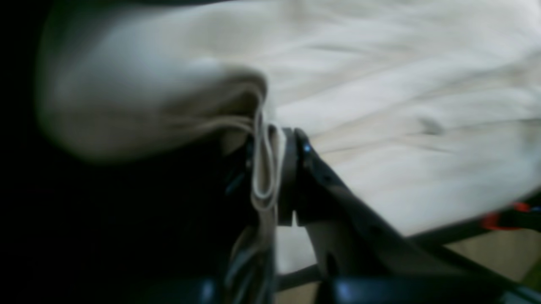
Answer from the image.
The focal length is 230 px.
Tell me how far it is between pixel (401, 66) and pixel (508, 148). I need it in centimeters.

The distance is about 13.0 centimeters.

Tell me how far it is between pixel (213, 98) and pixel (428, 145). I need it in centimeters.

The distance is about 18.2 centimeters.

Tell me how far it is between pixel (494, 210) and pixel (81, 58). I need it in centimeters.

The distance is about 35.4 centimeters.

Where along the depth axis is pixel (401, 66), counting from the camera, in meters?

It's about 0.187 meters away.

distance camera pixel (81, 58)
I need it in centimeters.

It's roughly 14.7 centimeters from the lens.

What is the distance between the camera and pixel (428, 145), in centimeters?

Estimated at 19.9 centimeters.

